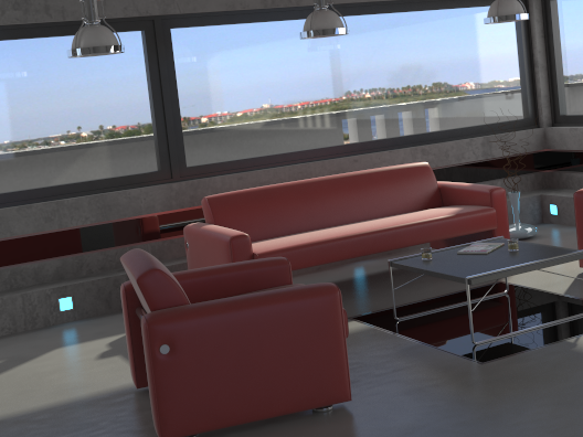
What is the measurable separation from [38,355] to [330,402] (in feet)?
9.19

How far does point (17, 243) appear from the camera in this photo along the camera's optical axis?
325 inches

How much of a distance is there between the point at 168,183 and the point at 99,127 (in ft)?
2.54

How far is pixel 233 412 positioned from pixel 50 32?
4.47m

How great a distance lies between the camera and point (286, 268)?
6.12 metres

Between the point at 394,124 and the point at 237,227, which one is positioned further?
the point at 394,124

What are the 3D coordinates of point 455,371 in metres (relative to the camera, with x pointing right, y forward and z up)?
(0.95, 5.68, -0.88)

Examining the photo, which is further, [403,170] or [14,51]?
[403,170]

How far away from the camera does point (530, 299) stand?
711 cm

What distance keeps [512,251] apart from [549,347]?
1.02m

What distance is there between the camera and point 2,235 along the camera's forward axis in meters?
8.19

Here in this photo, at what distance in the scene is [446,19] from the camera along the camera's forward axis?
33.1 ft

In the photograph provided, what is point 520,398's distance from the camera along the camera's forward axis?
510 centimetres

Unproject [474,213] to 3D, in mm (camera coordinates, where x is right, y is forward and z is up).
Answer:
(1537, 8177, 42)

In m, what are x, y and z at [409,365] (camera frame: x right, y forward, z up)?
(0.70, 5.89, -0.88)

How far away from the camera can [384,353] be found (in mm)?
6196

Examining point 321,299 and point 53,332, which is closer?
point 321,299

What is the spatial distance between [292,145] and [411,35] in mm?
1759

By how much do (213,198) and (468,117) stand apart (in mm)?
3428

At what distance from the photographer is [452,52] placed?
10.2 m

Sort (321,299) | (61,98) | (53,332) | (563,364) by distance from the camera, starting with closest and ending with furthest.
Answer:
1. (321,299)
2. (563,364)
3. (53,332)
4. (61,98)

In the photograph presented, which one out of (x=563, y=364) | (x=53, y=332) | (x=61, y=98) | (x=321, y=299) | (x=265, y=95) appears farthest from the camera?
(x=265, y=95)

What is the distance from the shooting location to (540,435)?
459 centimetres
